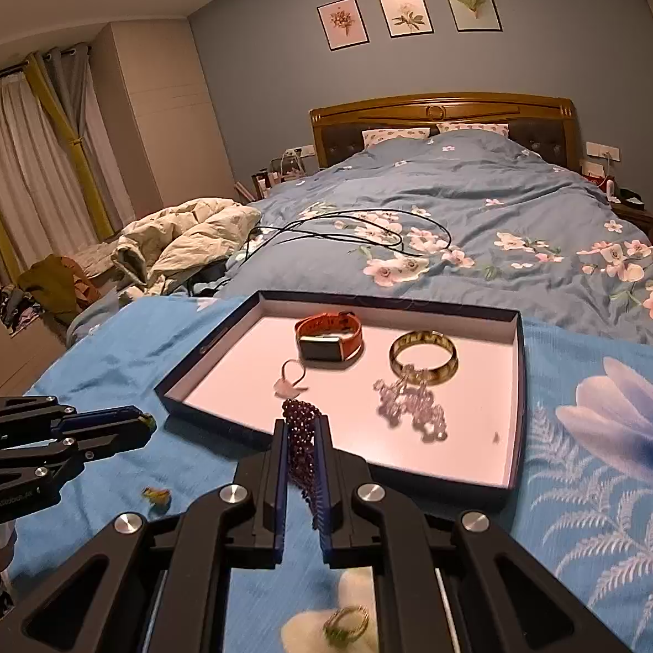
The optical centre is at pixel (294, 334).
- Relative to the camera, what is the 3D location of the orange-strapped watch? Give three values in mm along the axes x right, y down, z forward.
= (35, -5, 302)
